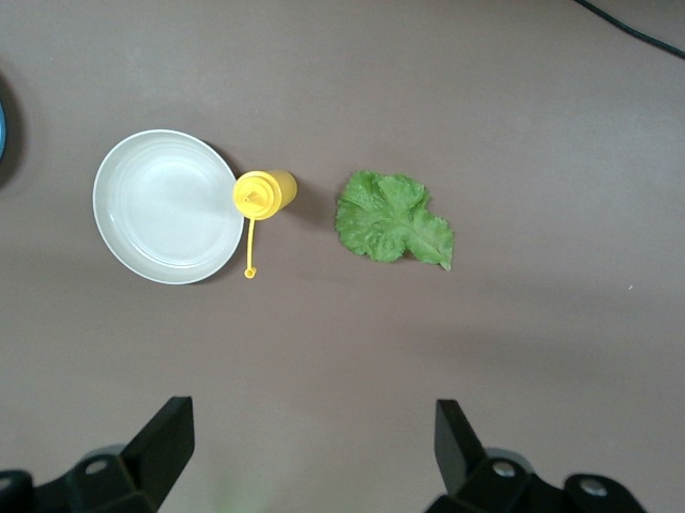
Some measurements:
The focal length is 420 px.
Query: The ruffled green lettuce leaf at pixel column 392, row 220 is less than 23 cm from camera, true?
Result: No
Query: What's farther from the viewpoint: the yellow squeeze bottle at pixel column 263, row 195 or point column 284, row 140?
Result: Point column 284, row 140
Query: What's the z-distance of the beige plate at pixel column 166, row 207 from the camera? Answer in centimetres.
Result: 54.6 cm
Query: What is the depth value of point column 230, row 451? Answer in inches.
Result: 24.9 in
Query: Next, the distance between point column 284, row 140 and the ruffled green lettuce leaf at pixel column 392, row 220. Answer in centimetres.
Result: 17.0 cm
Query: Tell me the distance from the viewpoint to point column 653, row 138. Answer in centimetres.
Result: 49.5 cm
